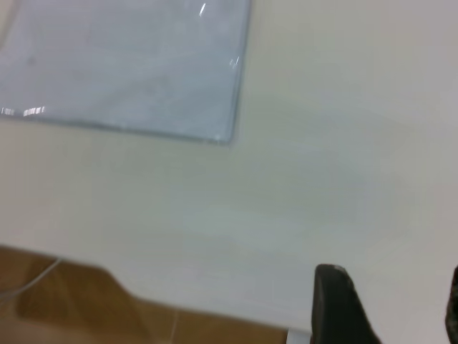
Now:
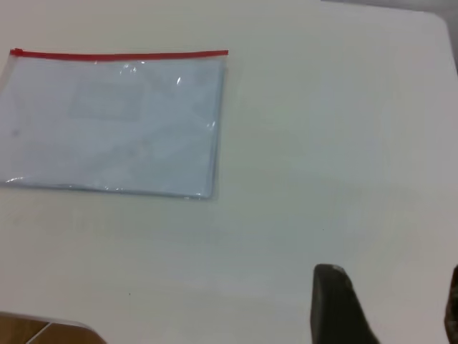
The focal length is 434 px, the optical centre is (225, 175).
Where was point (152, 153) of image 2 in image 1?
[171, 91]
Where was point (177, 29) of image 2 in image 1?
out of view
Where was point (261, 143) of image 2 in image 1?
[288, 85]
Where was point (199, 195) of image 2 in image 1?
[218, 138]
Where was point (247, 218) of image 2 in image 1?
[267, 166]
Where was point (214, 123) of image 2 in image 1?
[238, 59]
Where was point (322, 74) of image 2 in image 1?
[361, 9]
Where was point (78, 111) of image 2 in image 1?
[93, 40]
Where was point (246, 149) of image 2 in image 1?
[271, 91]
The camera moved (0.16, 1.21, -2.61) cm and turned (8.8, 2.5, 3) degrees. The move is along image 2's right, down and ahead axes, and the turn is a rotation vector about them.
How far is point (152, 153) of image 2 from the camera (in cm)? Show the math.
In image 1: (171, 91)
Lens distortion: small
Without the rotation = (171, 91) rotated by (-8.8, -2.5, -3) degrees = (150, 162)
Parallax in y = 162 - 153 = 9 px, too small to triangulate
Depth: about 55.5 cm
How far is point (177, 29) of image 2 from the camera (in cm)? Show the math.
In image 1: out of view, so can't triangulate
Depth: about 67.5 cm
